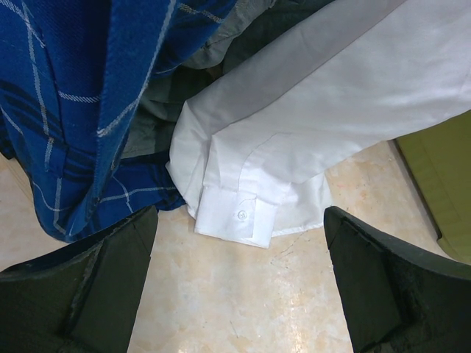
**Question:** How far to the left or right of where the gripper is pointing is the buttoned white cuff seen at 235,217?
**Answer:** 0.006 m to the left

